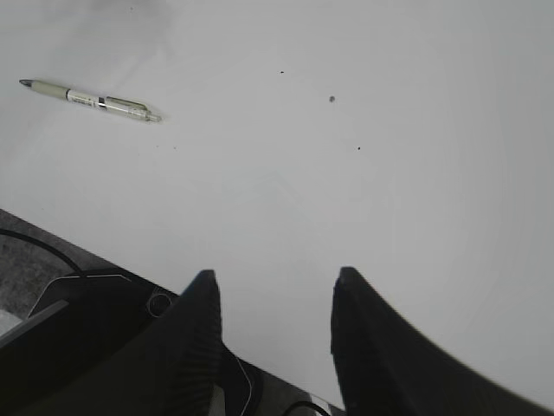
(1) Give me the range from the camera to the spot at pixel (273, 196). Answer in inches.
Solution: Its depth is about 16.0 in.
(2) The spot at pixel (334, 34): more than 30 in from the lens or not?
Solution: no
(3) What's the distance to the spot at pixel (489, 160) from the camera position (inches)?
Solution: Around 16.2 in.
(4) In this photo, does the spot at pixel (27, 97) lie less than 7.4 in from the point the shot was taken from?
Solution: no
